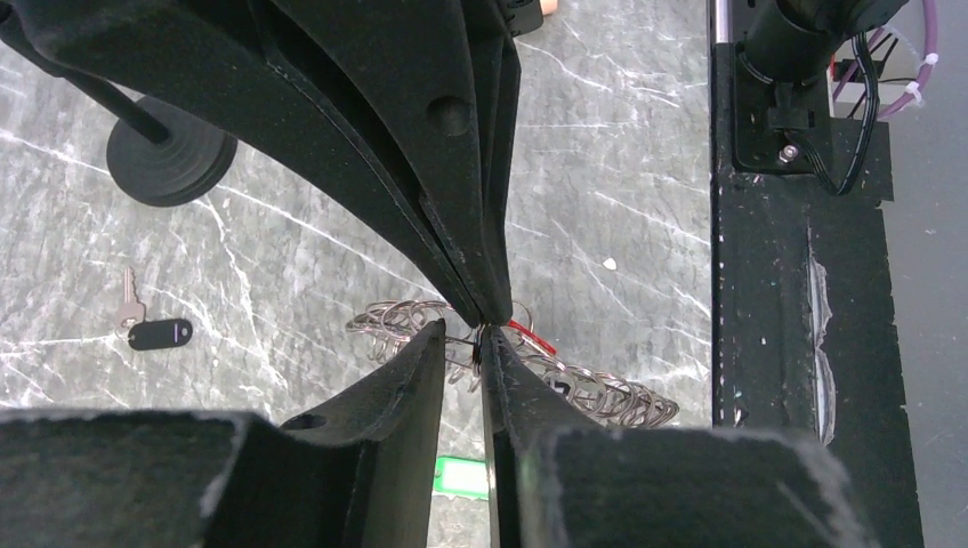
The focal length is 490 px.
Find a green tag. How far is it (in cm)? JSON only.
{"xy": [461, 473], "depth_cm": 33.1}
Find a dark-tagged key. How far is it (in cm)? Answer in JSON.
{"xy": [166, 333], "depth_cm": 37.6}
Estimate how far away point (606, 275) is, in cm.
36.3
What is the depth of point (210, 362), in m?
0.370
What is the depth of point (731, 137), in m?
0.382
